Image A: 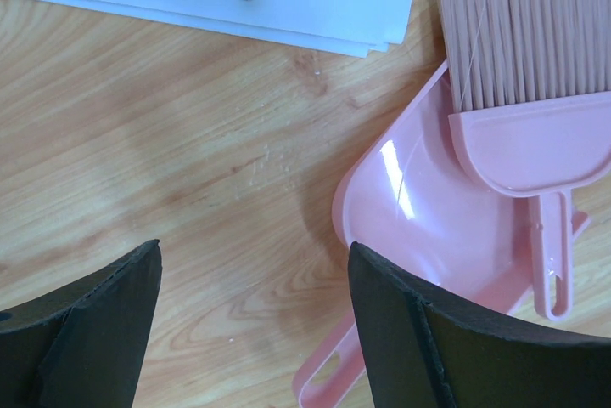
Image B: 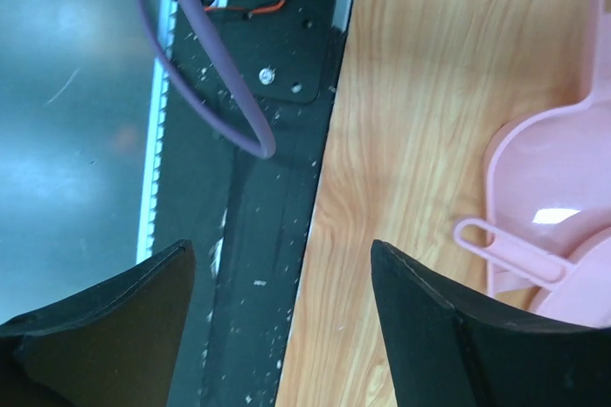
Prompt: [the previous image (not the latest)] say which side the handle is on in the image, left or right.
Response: right

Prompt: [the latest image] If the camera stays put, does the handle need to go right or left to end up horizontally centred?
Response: left

